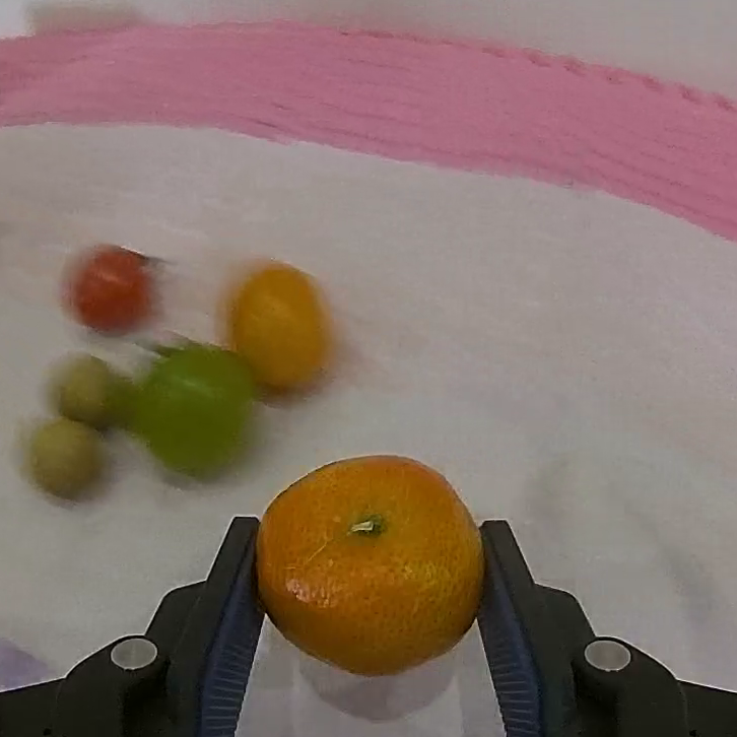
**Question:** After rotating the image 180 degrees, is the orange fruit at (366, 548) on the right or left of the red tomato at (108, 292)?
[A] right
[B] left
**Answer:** [B] left

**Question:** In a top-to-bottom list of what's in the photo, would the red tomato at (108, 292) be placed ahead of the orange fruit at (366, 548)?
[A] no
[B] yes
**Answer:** [B] yes

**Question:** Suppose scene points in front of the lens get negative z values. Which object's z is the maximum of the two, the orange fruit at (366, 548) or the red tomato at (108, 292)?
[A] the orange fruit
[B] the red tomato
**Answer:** [A] the orange fruit

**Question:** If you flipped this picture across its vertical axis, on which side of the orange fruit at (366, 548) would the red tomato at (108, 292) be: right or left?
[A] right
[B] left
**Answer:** [A] right

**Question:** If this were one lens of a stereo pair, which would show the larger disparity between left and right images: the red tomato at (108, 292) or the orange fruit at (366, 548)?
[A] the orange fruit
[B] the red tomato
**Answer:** [A] the orange fruit

